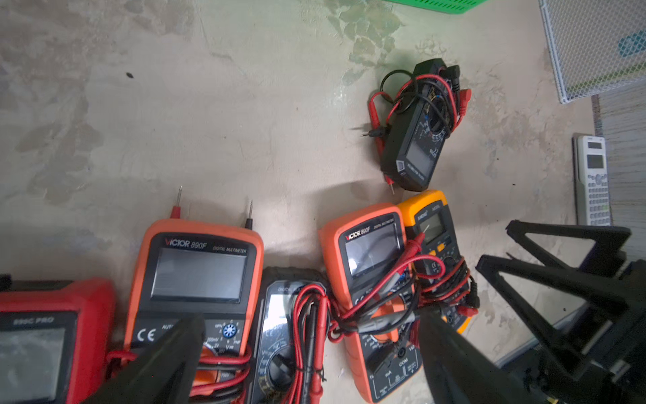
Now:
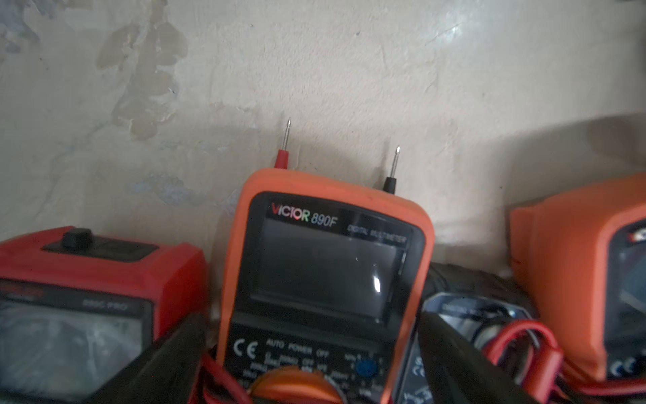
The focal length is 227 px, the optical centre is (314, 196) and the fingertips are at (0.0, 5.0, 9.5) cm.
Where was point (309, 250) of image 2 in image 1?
[189, 263]
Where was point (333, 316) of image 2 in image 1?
[207, 302]
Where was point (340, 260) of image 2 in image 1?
[209, 267]
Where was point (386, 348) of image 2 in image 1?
[241, 316]
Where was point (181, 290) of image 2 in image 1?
[95, 305]
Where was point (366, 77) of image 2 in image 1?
[232, 161]
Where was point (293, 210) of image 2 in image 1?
[179, 241]
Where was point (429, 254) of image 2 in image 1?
[259, 257]
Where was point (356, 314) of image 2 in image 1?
[221, 299]
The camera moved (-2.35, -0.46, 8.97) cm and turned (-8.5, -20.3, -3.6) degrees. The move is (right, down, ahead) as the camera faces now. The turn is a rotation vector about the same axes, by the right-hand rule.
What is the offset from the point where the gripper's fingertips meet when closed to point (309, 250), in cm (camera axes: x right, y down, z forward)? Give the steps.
Same point in image 1: (189, 263)
Lens distortion: small, but non-square pixels can throw off triangulation
Depth: about 8.5 cm
Right of the camera = (x - centre x) * depth / focal length = (309 - 314) * 8.5 / 227 = -0.2 cm
Down from the camera = (y - centre y) * depth / focal length = (250 - 196) * 8.5 / 227 = 2.0 cm
Offset = (right, down, depth) - fingertips = (-0.2, 2.0, 8.5) - (0.0, 5.0, 9.5) = (-0.2, -3.0, -1.0) cm
Between the fingers? no
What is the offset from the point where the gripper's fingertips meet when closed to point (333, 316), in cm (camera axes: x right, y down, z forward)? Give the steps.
Same point in image 1: (207, 302)
Lens distortion: small
With the camera's turn undone = (207, 302) rotated by (8.5, 20.3, 3.6) degrees = (293, 252)
Parallax in y = 252 - 316 = -64 px
Pixels from centre = 252 - 196 = 56 px
Depth = (focal length * move down - pixels from centre * move ahead) / parallax = (227 * (-0.46) - 56 * 8.97) / (-64) = (-104.42 - 502.32) / (-64) = -606.74 / (-64) = 9.5 cm
Right of the camera: about 0.8 cm
Down from the camera: about 4.7 cm
Offset = (right, down, depth) - fingertips = (0.8, 4.7, 9.5) - (0.0, 5.0, 9.5) = (0.8, -0.3, 0.0) cm
Between the fingers? yes
